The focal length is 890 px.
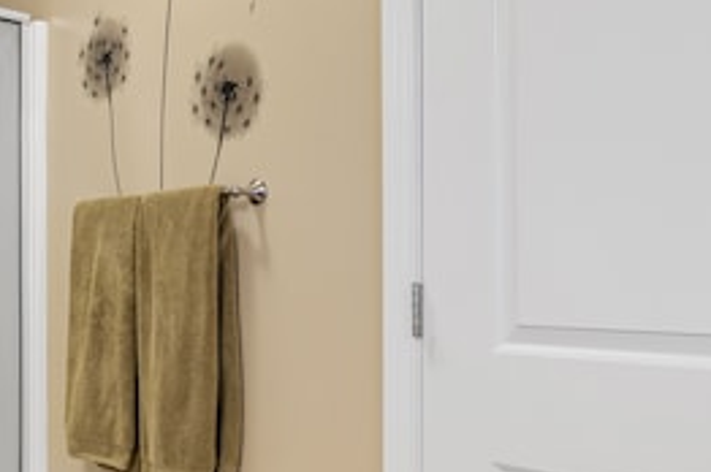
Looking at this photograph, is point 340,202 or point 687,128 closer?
point 687,128

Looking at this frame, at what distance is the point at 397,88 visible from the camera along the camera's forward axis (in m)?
1.62

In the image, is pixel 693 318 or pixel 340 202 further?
pixel 340 202

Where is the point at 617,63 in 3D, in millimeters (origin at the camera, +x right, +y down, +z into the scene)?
(357, -242, 1394)

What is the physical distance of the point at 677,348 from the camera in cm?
134

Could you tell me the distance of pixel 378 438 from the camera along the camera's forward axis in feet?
5.46

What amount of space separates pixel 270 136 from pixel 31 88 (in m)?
1.03

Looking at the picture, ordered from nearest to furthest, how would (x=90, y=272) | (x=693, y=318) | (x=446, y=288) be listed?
(x=693, y=318), (x=446, y=288), (x=90, y=272)

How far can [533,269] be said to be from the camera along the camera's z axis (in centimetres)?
147

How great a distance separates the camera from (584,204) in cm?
142

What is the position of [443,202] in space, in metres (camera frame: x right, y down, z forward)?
(0.14, -0.05, 1.58)

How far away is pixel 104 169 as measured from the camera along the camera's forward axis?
230 centimetres

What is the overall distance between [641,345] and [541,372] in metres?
0.16

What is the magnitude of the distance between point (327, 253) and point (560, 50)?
568 mm

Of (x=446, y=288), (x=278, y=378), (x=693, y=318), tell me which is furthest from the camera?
(x=278, y=378)

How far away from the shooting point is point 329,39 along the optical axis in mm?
1775

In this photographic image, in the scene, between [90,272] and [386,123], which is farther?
[90,272]

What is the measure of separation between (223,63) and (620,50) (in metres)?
0.88

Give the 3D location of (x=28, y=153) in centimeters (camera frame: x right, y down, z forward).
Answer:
(-96, -25, 250)

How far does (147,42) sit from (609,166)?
123cm

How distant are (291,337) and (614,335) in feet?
2.18

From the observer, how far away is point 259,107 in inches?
74.6

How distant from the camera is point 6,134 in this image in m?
2.48
